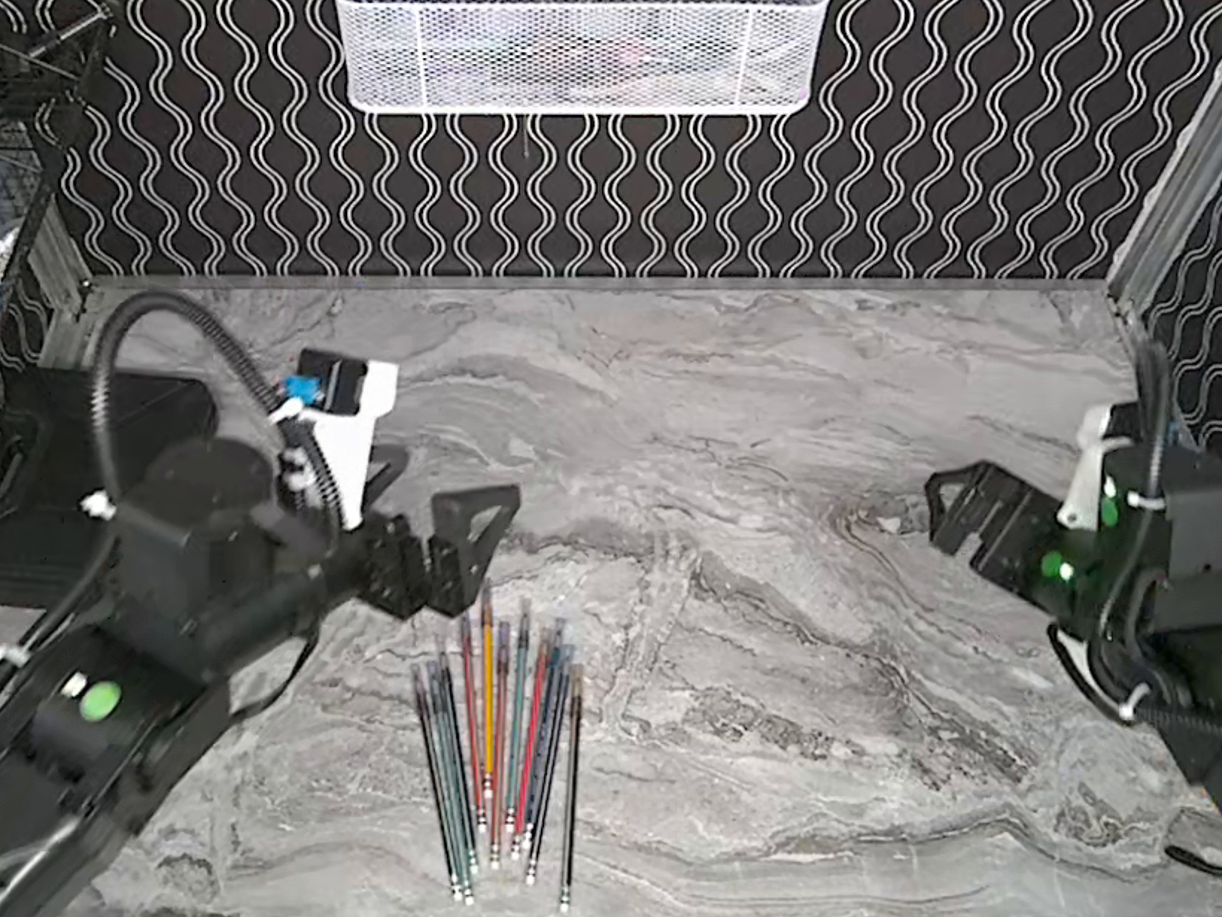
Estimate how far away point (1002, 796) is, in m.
0.88
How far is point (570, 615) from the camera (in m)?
0.98
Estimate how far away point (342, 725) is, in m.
0.92
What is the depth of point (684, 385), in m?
1.15
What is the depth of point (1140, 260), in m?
1.22
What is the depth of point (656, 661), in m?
0.95
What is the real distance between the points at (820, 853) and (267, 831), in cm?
42.8
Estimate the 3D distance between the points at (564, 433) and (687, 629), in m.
0.23
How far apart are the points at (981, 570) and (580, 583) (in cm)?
38.6
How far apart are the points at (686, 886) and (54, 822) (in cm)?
52.5
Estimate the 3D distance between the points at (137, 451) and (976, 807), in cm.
78.2
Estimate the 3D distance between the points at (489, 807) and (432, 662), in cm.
13.3
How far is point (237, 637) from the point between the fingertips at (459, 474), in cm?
18.8
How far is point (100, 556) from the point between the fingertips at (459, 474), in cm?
23.6
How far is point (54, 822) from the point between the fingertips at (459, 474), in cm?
30.5
